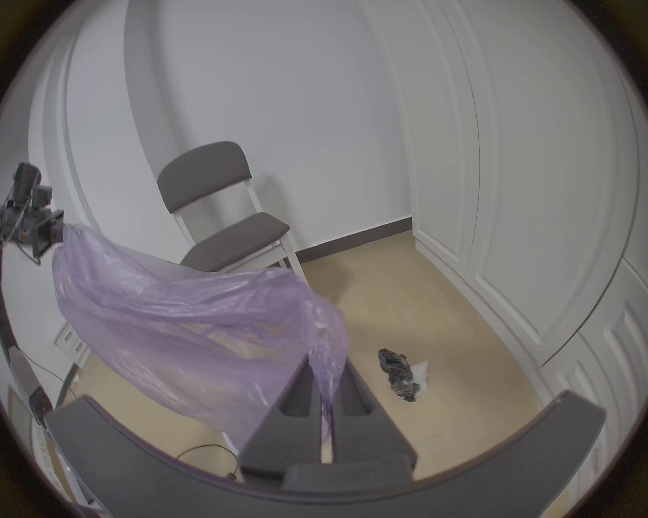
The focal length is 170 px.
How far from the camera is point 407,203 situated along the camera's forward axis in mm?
999

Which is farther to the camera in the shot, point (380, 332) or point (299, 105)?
point (299, 105)

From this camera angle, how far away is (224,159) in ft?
1.970

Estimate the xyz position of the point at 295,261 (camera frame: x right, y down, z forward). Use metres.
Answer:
(-0.088, 0.005, 0.533)

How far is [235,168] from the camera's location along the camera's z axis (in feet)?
2.069

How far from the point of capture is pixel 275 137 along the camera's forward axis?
0.744 metres

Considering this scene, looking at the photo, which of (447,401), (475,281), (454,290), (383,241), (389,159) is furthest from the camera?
(383,241)

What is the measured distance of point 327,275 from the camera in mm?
956

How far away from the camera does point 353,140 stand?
0.792m

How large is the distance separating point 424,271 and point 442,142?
1.838 ft

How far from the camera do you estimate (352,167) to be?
0.866m

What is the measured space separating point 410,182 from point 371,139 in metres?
0.323

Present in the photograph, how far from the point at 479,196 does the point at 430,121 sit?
0.983 ft

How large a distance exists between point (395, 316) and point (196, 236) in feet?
3.730

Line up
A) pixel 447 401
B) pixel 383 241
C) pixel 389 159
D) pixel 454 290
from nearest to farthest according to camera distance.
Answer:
pixel 447 401
pixel 454 290
pixel 389 159
pixel 383 241

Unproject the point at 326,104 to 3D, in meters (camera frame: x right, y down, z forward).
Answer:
(0.013, -0.763, 0.684)

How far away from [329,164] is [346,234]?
424 millimetres

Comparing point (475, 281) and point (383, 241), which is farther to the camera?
point (383, 241)

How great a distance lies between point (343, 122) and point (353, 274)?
2.579ft

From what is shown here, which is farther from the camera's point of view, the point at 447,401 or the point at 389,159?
the point at 389,159

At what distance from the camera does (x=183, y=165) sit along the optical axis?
530mm

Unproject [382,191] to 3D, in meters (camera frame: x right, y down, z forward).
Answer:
(0.340, -0.396, 0.950)

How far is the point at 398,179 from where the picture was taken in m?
0.919
